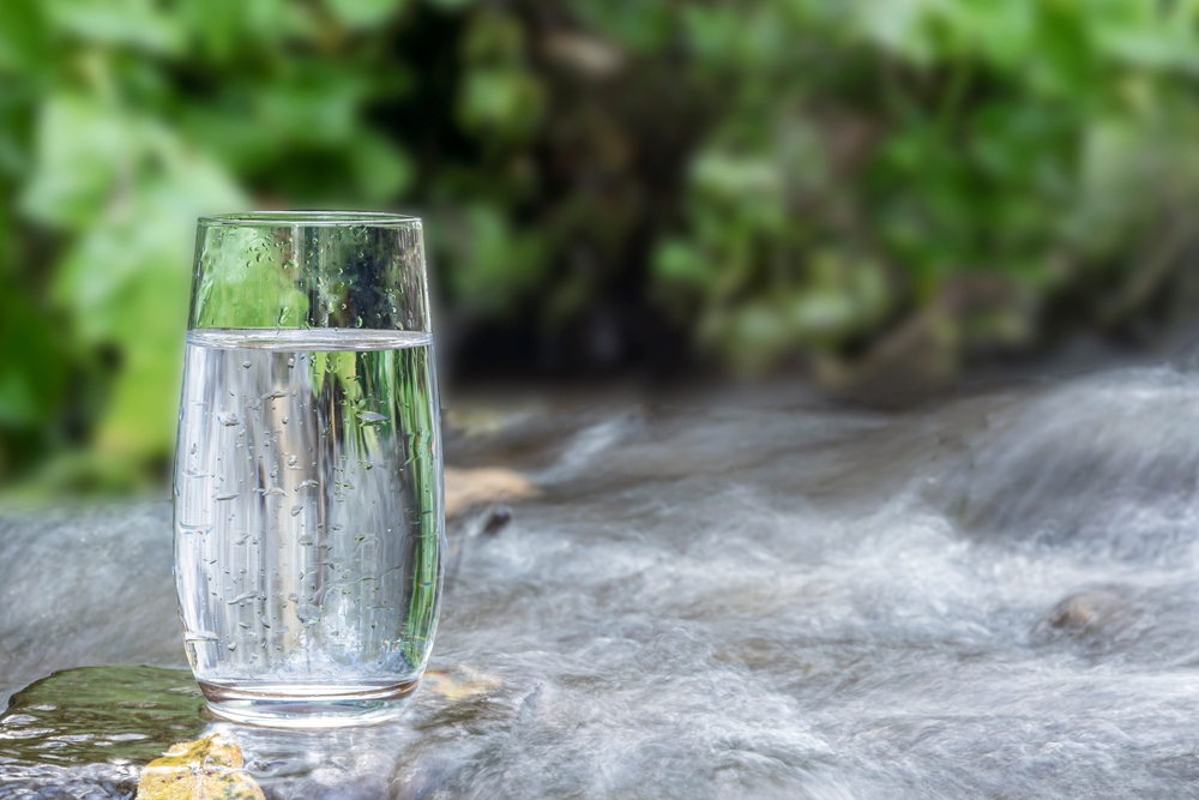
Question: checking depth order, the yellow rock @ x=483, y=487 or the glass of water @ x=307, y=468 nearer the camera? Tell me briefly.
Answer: It looks like the glass of water is nearer.

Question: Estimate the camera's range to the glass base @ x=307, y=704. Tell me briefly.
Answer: The depth is 63.9 centimeters.

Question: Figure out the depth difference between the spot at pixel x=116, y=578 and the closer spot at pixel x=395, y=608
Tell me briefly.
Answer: Depth difference is 13.2 centimeters.

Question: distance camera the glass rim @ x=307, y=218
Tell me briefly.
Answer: It's roughly 65.9 centimeters from the lens.

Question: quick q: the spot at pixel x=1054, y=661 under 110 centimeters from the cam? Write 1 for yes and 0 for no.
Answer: 1

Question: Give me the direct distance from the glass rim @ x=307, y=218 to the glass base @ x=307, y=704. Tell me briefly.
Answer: 13.8 centimeters or so.

